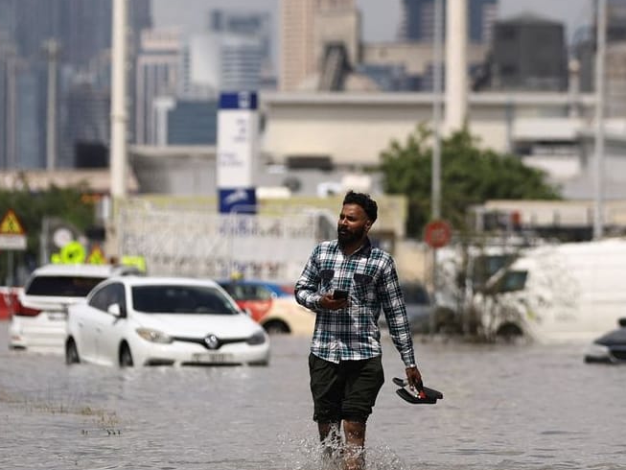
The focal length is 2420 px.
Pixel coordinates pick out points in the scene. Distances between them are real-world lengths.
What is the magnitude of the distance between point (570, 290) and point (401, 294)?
3094 centimetres

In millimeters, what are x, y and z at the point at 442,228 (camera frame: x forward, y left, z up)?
(45994, -2455, 118)

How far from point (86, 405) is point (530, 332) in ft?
74.3

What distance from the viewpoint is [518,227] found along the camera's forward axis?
6781 cm

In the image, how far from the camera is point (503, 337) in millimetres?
43846

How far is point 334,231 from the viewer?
2639 inches

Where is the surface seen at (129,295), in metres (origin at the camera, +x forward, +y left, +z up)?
(30.52, 2.31, -0.77)

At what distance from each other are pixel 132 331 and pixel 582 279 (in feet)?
54.0

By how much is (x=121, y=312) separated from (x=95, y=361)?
4.65 ft

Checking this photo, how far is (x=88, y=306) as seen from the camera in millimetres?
31540

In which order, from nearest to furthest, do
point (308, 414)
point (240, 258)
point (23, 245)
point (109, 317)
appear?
point (308, 414) < point (109, 317) < point (23, 245) < point (240, 258)

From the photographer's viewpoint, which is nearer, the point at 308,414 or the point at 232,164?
the point at 308,414

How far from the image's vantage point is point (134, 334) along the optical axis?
2988 cm

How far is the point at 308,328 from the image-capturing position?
1844 inches

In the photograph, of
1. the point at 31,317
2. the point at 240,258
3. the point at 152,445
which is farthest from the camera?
the point at 240,258

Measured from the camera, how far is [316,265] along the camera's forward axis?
14201mm

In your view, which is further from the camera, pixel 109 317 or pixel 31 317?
pixel 31 317

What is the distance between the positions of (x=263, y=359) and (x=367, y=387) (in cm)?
1646

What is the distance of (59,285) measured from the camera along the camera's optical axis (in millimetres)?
37068

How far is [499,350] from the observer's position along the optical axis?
39.4 m

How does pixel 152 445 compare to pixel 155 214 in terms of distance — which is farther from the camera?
pixel 155 214

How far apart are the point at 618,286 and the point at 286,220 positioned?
22267 mm

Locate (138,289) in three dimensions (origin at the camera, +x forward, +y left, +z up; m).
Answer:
(30.85, 2.22, -0.69)
